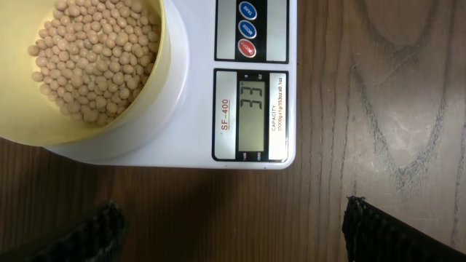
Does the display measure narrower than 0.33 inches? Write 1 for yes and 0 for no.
0
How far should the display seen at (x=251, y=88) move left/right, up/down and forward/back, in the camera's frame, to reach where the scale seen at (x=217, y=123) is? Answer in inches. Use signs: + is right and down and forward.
[-1.0, 1.0, -0.1]
